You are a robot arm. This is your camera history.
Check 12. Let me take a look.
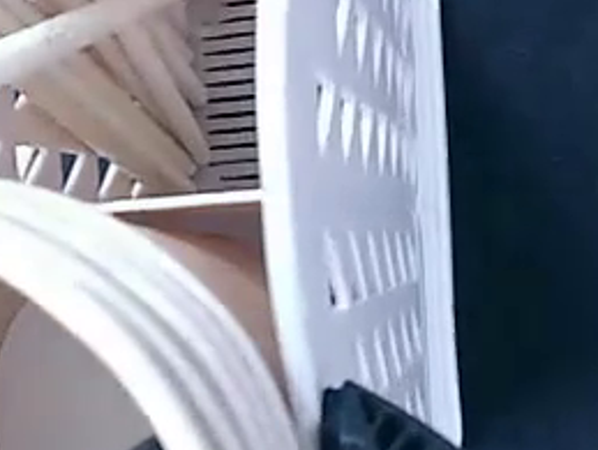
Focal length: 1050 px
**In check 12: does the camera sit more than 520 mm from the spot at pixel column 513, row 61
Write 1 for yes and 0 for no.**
0

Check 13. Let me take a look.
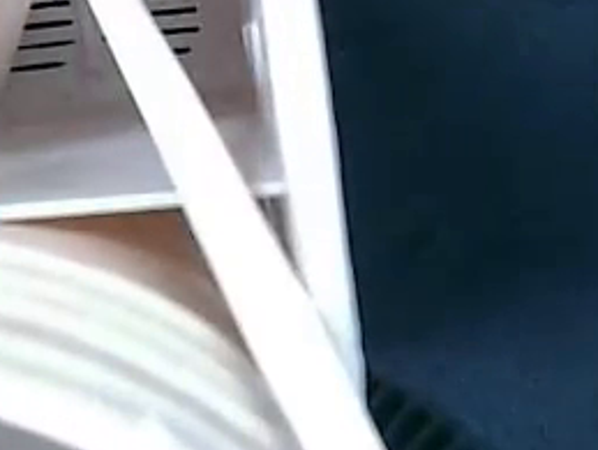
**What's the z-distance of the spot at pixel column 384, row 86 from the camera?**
About 226 mm

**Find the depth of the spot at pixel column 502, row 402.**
About 242 mm

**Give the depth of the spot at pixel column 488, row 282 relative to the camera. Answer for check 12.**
About 274 mm

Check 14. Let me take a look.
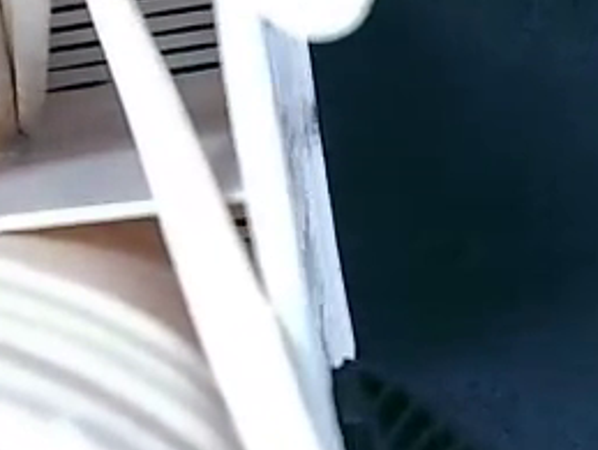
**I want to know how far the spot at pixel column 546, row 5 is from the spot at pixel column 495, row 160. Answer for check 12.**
About 41 mm

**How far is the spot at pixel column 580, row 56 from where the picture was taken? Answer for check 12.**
About 263 mm

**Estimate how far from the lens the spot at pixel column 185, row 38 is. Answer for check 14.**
About 225 mm

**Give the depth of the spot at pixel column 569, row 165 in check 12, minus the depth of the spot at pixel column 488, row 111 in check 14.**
41 mm

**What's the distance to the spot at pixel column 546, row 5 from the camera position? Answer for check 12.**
About 264 mm

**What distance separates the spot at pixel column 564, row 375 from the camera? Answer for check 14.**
About 238 mm

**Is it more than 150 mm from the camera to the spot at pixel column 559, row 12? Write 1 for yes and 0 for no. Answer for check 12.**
1

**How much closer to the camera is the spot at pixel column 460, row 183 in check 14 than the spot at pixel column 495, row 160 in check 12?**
40 mm

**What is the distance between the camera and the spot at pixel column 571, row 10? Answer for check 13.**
About 219 mm

